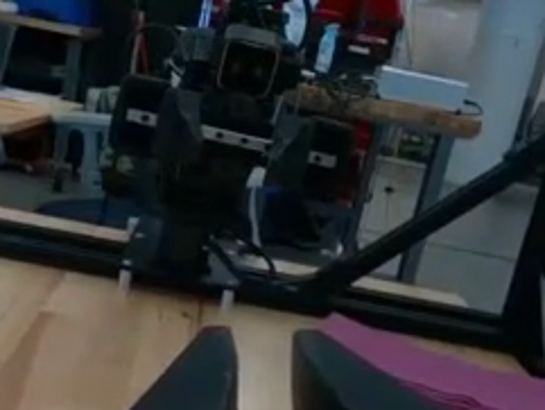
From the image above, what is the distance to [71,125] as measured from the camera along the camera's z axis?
233.6 cm

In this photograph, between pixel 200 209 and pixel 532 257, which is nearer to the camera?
pixel 200 209

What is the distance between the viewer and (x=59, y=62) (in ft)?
12.571

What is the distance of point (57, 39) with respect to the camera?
3810 mm

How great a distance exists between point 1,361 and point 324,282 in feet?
1.236

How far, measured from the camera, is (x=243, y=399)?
0.551 m

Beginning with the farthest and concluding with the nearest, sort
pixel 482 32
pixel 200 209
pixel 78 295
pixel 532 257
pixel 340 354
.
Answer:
pixel 482 32 > pixel 532 257 > pixel 200 209 > pixel 78 295 > pixel 340 354

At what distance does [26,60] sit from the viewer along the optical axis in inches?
148.40

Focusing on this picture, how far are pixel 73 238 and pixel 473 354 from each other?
448mm

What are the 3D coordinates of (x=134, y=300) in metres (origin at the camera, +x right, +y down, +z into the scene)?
(-0.136, 0.093, 0.702)

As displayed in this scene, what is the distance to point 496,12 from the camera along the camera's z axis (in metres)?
4.798

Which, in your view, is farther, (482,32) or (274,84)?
(482,32)

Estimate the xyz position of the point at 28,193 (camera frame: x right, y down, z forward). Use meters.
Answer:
(-1.139, -0.052, 3.314)

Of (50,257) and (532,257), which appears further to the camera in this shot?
(532,257)

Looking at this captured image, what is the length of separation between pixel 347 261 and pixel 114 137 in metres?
0.319

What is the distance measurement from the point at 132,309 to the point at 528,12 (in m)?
4.652

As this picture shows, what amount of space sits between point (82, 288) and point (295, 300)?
223 mm

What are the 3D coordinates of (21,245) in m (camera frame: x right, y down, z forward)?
(-0.264, 0.043, 0.746)

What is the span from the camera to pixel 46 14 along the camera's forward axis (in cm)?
372.6

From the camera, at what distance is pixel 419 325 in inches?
31.37

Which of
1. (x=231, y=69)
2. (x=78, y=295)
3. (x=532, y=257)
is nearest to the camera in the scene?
(x=231, y=69)

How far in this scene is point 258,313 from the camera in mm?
744

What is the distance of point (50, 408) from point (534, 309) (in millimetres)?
529
